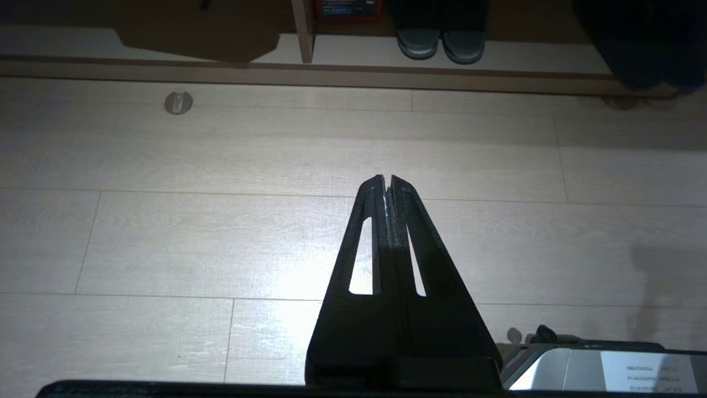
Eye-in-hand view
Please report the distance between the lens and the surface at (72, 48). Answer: 70.7 centimetres
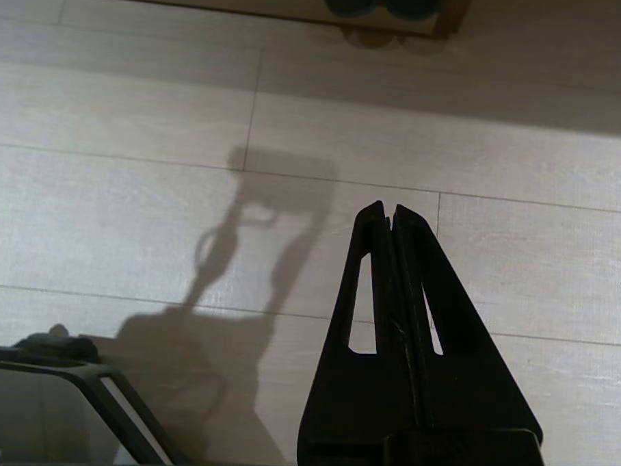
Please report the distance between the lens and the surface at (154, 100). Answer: 67.2 centimetres
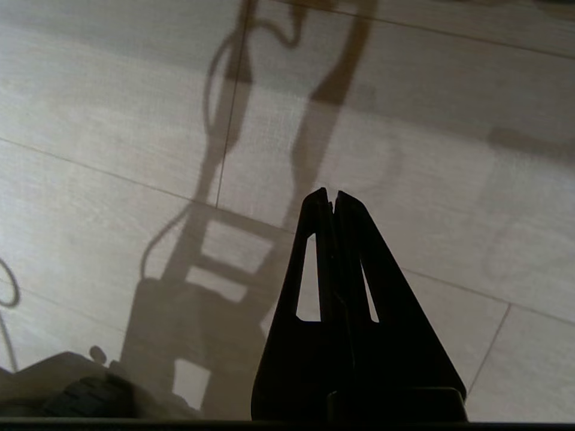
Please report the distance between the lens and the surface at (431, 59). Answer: 29.4 centimetres
